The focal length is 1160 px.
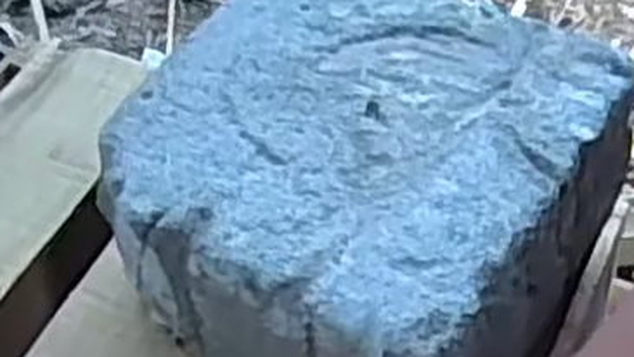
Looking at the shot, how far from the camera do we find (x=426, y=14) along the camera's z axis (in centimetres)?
54.0

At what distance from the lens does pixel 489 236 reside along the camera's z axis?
0.442 meters

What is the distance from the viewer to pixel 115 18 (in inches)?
49.81

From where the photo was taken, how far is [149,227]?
1.530 feet

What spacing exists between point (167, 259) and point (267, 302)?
51 mm

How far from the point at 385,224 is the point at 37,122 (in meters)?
0.276

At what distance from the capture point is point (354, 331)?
1.398ft

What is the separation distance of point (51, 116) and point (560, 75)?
295 mm

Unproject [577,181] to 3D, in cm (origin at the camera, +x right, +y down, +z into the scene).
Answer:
(10.6, 0.1, 48.1)

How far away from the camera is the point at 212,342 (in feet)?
1.615

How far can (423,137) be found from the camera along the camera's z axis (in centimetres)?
48.3

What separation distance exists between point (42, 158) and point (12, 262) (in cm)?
8.1

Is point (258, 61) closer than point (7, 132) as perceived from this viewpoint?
Yes

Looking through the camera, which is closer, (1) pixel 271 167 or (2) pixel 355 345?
(2) pixel 355 345

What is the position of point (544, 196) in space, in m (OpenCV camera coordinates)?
(0.088, 0.007, 0.457)

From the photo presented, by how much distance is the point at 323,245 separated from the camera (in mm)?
449

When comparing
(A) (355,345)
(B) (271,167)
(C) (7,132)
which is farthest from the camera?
(C) (7,132)

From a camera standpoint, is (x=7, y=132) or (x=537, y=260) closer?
(x=537, y=260)

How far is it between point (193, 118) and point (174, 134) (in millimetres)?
12

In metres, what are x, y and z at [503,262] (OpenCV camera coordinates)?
(0.069, 0.031, 0.437)

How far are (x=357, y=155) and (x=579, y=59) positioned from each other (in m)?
0.109

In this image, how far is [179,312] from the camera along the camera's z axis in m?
0.495

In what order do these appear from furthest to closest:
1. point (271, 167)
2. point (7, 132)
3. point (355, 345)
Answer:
point (7, 132) > point (271, 167) > point (355, 345)
